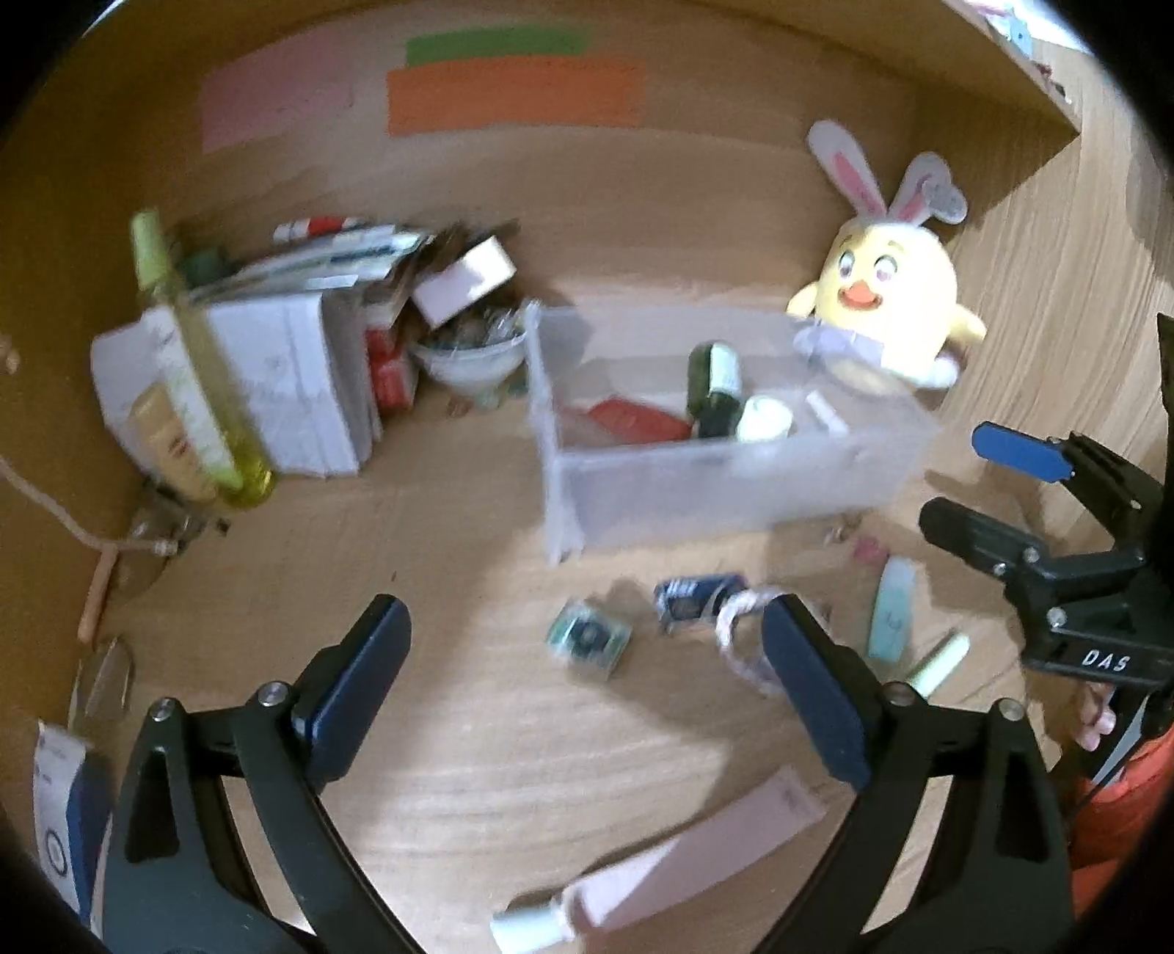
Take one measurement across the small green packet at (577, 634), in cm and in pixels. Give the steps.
Real size ≈ 3.6 cm
Edge pixels: (553, 620), (620, 658)
Size in pixels = √((620 - 553)² + (658 - 620)²) = 77 px
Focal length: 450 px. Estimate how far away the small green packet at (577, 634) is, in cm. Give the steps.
Depth = focal length × real size / size in pixels = 450 × 3.6 / 77 = 21.0 cm
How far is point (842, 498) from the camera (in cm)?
26.6
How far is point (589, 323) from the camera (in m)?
0.32
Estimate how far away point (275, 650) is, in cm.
19.1
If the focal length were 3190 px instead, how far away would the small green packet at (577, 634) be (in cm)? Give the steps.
Depth = focal length × real size / size in pixels = 3190 × 3.6 / 77 = 149.1 cm
